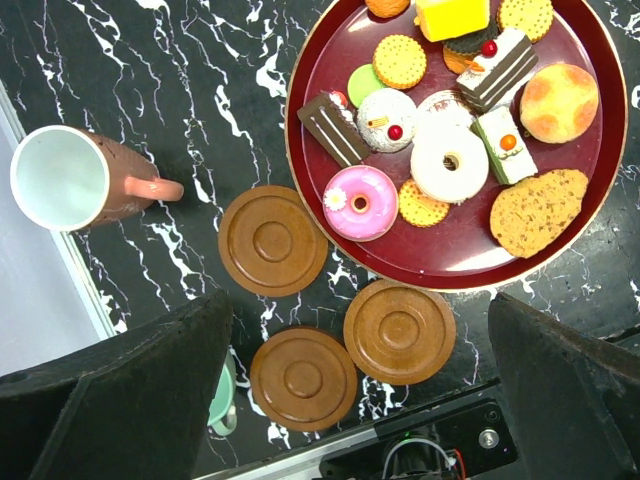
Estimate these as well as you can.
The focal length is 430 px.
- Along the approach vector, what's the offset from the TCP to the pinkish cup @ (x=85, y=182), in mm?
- 196 millimeters forward.
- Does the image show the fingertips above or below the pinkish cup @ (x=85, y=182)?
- In the image, the fingertips are below the pinkish cup @ (x=85, y=182).
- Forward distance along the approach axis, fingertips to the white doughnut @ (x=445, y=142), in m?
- 0.225 meters from the fingertips.
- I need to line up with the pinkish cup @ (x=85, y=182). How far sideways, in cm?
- Looks like 24.0 centimeters left.
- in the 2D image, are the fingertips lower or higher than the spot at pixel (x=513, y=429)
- In the 2D image, the fingertips appear higher than the spot at pixel (x=513, y=429).
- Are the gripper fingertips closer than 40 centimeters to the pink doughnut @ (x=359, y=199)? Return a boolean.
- true
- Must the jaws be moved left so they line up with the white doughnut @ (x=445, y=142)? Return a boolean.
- false
